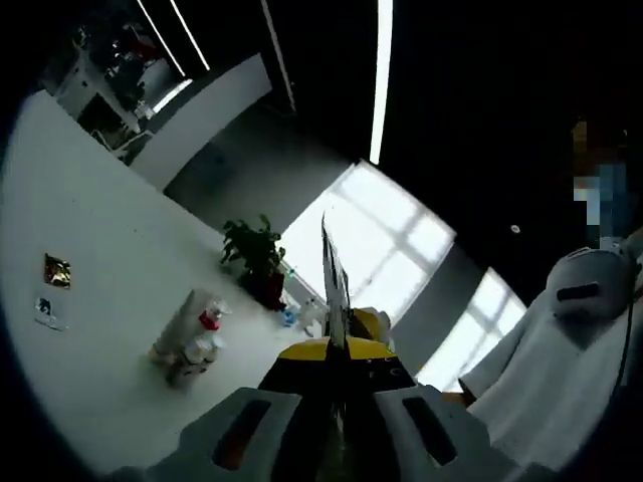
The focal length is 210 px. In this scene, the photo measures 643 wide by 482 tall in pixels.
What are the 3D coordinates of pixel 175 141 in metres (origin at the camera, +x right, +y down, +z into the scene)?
(-1.947, -1.287, 2.002)

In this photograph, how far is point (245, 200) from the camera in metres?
2.840

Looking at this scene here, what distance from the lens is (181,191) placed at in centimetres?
288.1

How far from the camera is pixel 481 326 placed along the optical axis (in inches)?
83.25

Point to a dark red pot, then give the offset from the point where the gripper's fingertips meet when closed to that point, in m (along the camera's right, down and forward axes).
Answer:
(267, 289), offset (-0.319, 0.215, 0.989)

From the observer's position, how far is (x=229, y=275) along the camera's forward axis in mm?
1009

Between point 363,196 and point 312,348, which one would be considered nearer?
point 312,348

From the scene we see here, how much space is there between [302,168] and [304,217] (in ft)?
2.521

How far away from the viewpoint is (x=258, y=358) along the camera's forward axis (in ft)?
1.844

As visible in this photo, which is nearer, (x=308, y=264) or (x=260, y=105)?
(x=308, y=264)

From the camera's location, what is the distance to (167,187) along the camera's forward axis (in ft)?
9.376

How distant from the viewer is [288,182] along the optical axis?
9.505 feet

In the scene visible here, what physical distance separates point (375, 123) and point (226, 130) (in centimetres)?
274.1

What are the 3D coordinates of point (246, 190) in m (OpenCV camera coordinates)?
(-1.161, -0.737, 2.881)

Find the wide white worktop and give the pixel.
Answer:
(90, 251)

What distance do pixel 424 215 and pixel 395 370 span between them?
2.979m

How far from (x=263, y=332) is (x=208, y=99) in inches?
110.69

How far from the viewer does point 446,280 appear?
2.377 meters

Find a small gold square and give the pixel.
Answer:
(57, 271)

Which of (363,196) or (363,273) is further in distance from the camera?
(363,196)
